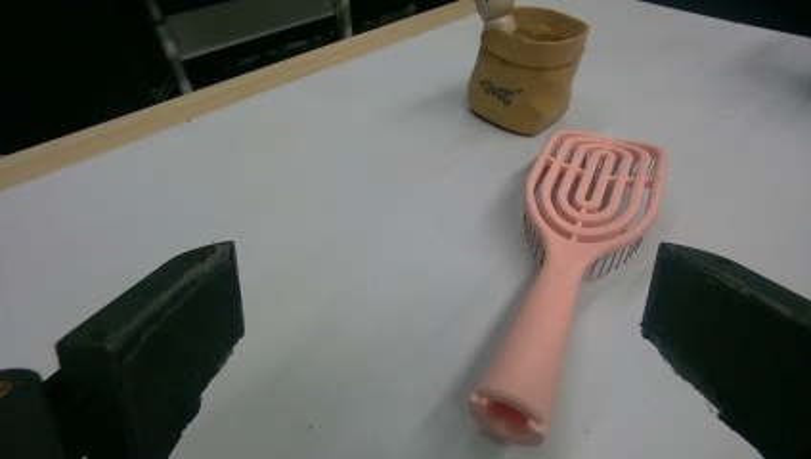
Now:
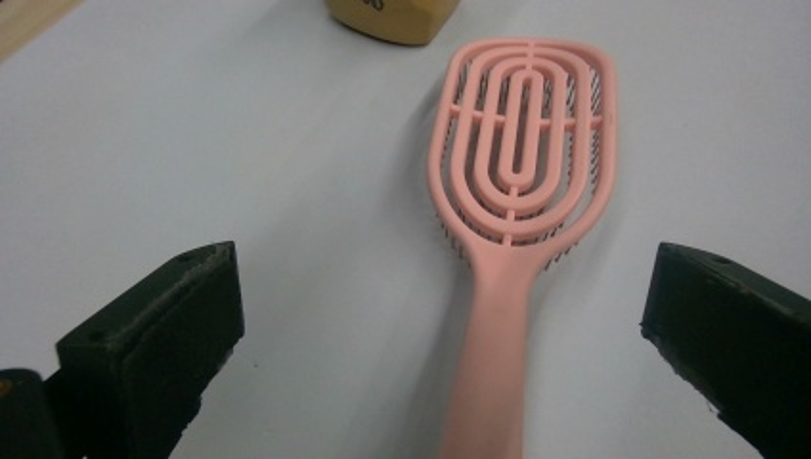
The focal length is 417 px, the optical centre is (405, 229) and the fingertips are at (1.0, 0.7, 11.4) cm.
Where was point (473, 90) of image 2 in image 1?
[564, 153]
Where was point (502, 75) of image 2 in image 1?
[586, 150]
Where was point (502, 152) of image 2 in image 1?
[579, 188]
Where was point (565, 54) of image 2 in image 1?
[633, 146]
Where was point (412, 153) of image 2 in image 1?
[510, 194]
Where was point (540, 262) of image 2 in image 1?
[595, 254]
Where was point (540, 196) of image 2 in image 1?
[602, 215]
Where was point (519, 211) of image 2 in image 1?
[585, 222]
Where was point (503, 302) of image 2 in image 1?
[564, 271]
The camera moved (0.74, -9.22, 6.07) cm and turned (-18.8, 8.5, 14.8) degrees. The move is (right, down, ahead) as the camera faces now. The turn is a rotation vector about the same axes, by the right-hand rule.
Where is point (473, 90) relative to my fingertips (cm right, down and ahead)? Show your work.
Same point in image 1: (564, 153)
Lens distortion: small
Corrected for the turn = (564, 153) rotated by (18.8, -8.5, -14.8) degrees = (468, -31)
Disparity in y = -31 − 90 = -121 px
Pixels from centre = -31 − 229 = -260 px
Depth = (focal length × move down − pixels from centre × move ahead) / disparity = (417 × (-9.22) − (-260) × 6.07) / (-121) = (-3844.74 − (-1578.2)) / (-121) = -2266.54 / (-121) = 18.7 cm
Right of the camera = (x − centre x) × depth / focal length = (473 − 405) × 18.7 / 417 = 3.0 cm
Down from the camera = (y − centre y) × depth / focal length = (90 − 229) × 18.7 / 417 = -6.2 cm
Offset = (right, down, depth) − fingertips = (3.0, -6.2, 18.7) − (1.0, 0.7, 11.4) = (2.0, -6.9, 7.3) cm
Between the fingers? no
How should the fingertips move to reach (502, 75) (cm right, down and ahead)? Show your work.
Same point in image 1: (586, 150)
Lens distortion: small
Corrected for the turn = (586, 150) rotated by (18.8, -8.5, -14.8) degrees = (490, -40)
Disparity in y = -40 − 75 = -115 px
Pixels from centre = -40 − 229 = -269 px
Depth = (focal length × move down − pixels from centre × move ahead) / disparity = (417 × (-9.22) − (-269) × 6.07) / (-115) = (-3844.74 − (-1632.83)) / (-115) = -2211.91 / (-115) = 19.2 cm
Right of the camera = (x − centre x) × depth / focal length = (502 − 405) × 19.2 / 417 = 4.5 cm
Down from the camera = (y − centre y) × depth / focal length = (75 − 229) × 19.2 / 417 = -7.1 cm
Offset = (right, down, depth) − fingertips = (4.5, -7.1, 19.2) − (1.0, 0.7, 11.4) = (3.5, -7.8, 7.8) cm
Between the fingers? no
